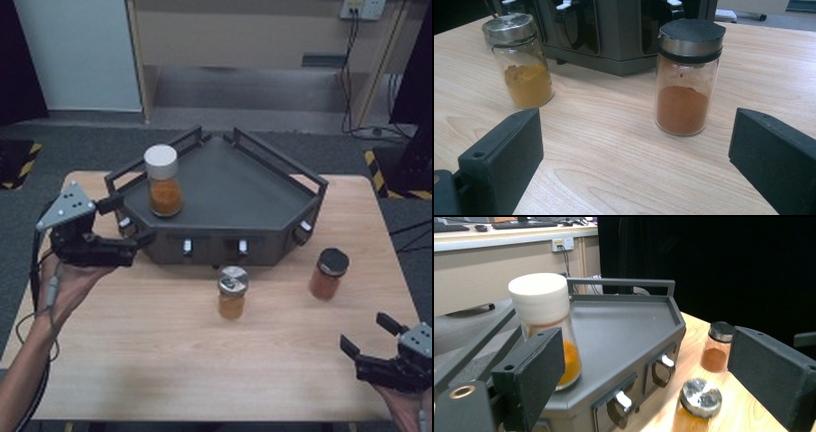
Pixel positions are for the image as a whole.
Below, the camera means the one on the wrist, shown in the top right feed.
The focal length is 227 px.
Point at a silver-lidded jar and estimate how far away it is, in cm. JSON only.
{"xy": [519, 59], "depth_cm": 28.2}
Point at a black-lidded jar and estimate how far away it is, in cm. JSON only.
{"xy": [688, 76], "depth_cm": 21.9}
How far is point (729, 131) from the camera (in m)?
0.265
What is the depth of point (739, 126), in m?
0.093
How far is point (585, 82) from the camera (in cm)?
37.3
